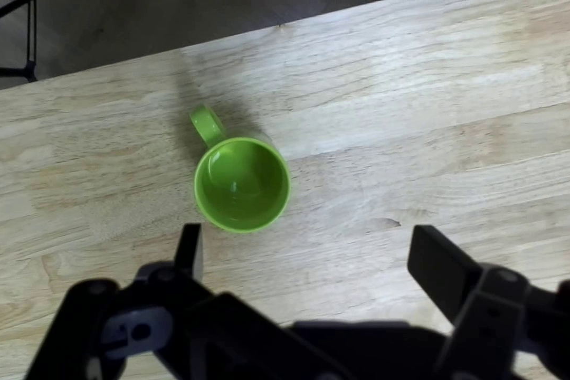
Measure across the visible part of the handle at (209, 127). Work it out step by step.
Real size ~ 3.7 cm
Opposite edges: (196, 107), (219, 141)
Size in the image = sqrt((219 - 196)**2 + (141 - 107)**2) = 41 px
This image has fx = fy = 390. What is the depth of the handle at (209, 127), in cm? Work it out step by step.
Depth = focal length * real size / size in the image = 390 * 3.7 / 41 = 35.2 cm
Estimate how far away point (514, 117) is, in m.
0.410
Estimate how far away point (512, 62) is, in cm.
39.5
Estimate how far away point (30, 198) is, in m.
0.440
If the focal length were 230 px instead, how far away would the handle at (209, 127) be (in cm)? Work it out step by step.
Depth = focal length * real size / size in the image = 230 * 3.7 / 41 = 20.8 cm
